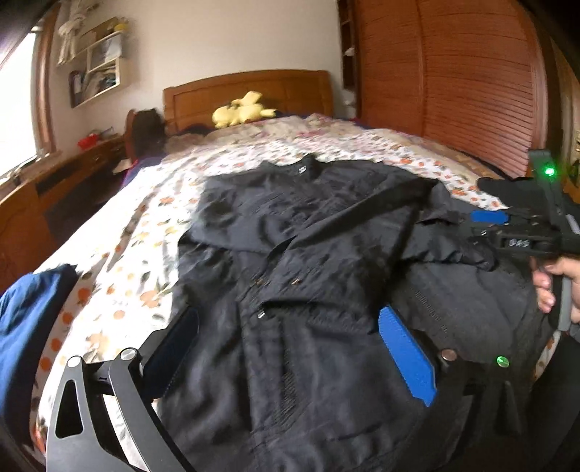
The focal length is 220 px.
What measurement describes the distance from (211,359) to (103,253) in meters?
0.353

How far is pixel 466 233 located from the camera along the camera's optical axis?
210mm

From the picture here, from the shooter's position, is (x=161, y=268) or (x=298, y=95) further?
(x=298, y=95)

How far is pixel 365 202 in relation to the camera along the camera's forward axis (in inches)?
12.36

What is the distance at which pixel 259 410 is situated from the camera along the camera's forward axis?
4.94 inches

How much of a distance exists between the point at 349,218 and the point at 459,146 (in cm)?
96.4

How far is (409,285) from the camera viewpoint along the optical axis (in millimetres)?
214

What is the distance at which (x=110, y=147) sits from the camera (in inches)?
47.70

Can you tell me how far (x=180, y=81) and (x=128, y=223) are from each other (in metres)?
1.783

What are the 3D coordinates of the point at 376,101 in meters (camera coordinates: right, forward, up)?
(0.638, 1.298, 1.041)

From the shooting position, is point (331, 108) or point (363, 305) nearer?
point (363, 305)

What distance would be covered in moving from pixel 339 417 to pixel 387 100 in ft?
5.398

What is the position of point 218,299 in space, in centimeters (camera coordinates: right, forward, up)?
(-7.7, 23.2, -6.0)

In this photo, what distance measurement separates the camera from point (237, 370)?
0.156 metres

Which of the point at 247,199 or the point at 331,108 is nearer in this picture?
the point at 247,199

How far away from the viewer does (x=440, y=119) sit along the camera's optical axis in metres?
0.806

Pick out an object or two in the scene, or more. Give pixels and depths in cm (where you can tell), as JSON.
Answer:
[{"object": "blue garment", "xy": [25, 326]}, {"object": "wooden wardrobe", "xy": [452, 83]}, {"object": "black jacket", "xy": [308, 247], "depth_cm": 26.2}]

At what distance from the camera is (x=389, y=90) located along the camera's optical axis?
1113 millimetres
